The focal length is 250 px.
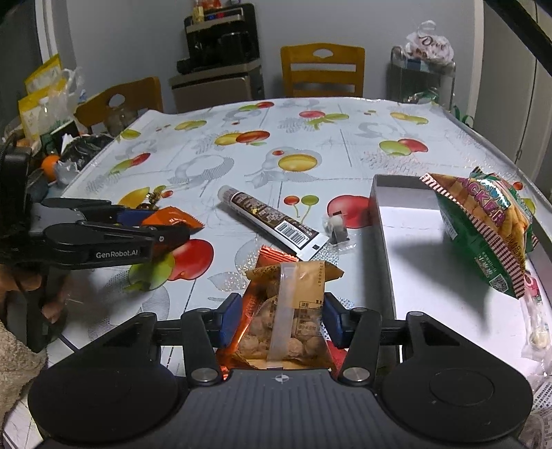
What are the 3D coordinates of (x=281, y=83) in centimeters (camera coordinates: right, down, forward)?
(0.0, -88.0, 130.1)

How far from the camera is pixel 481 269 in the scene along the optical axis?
153mm

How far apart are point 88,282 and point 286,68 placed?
128.6 centimetres

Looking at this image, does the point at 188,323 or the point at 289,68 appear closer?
the point at 188,323

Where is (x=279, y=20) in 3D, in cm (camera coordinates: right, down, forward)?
(-0.9, -116.7, 103.2)

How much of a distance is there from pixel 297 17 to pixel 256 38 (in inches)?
10.15

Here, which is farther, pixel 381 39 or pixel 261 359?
pixel 381 39

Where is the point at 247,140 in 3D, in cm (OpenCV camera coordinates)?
(-5.9, -16.6, 42.4)

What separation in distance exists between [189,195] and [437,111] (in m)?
0.583

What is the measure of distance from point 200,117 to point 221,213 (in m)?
0.430

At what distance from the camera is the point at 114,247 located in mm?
154

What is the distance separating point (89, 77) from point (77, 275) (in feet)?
5.337

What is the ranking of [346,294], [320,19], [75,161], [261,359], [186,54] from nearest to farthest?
[261,359] < [346,294] < [75,161] < [320,19] < [186,54]

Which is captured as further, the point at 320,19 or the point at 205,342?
the point at 320,19

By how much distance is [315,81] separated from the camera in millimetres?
1147

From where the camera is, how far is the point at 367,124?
44.9cm

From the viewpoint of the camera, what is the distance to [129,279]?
220 millimetres

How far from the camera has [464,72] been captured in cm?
102.2

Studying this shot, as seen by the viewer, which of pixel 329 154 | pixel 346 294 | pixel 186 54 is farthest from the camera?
pixel 186 54

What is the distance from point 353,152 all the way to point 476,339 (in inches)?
11.90

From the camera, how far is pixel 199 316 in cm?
8.8

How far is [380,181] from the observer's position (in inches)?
9.41

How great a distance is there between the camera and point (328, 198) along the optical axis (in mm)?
282
